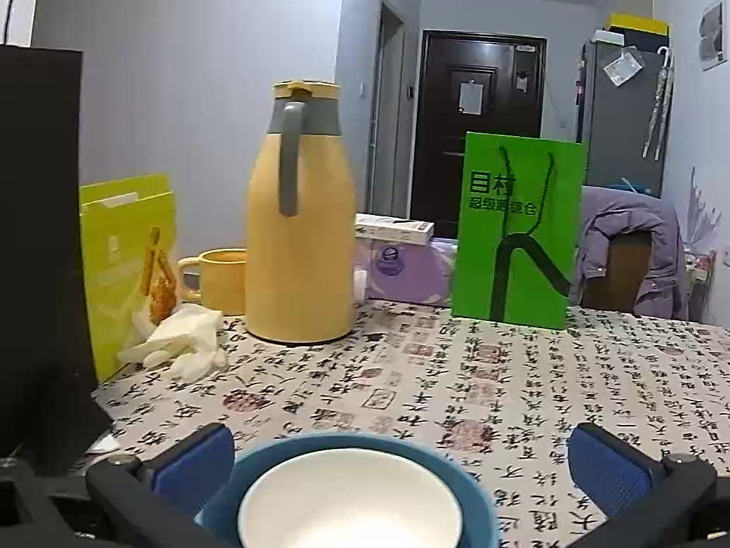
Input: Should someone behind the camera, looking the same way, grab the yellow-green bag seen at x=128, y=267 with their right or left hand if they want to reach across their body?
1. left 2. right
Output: 2. right
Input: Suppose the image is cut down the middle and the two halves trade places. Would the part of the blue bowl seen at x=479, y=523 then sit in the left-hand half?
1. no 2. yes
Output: 2. yes
